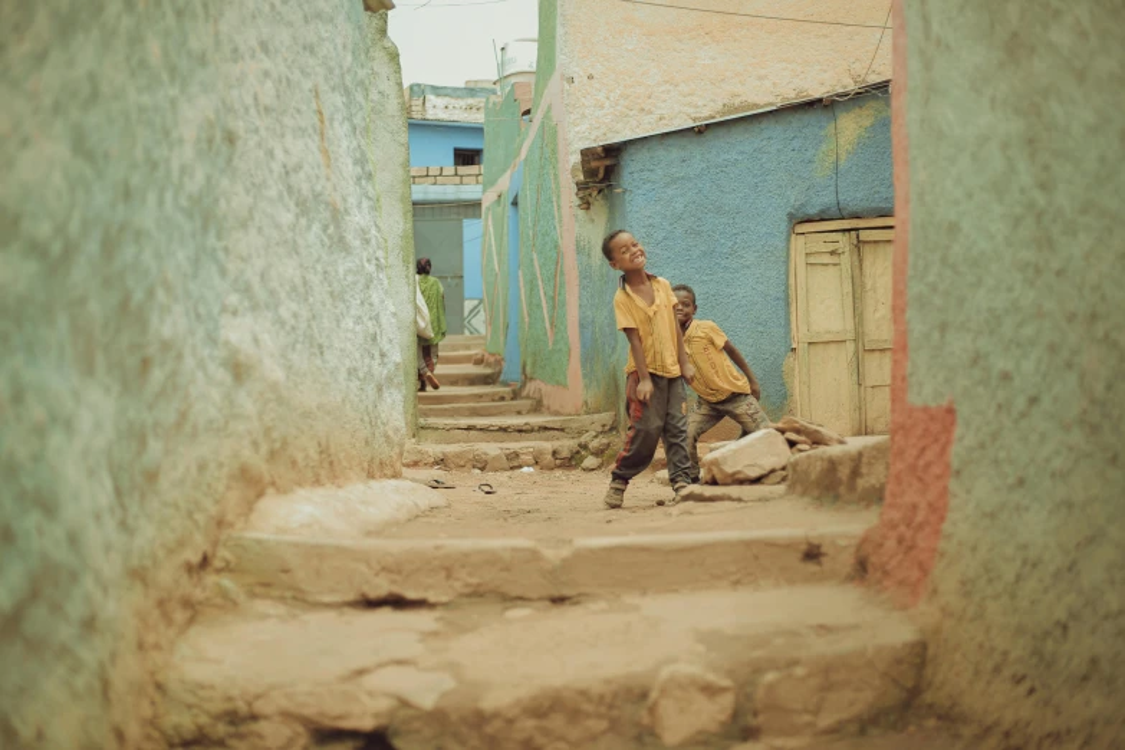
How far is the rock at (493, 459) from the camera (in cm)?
764.5
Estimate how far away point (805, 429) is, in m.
4.68
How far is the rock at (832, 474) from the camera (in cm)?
297.3
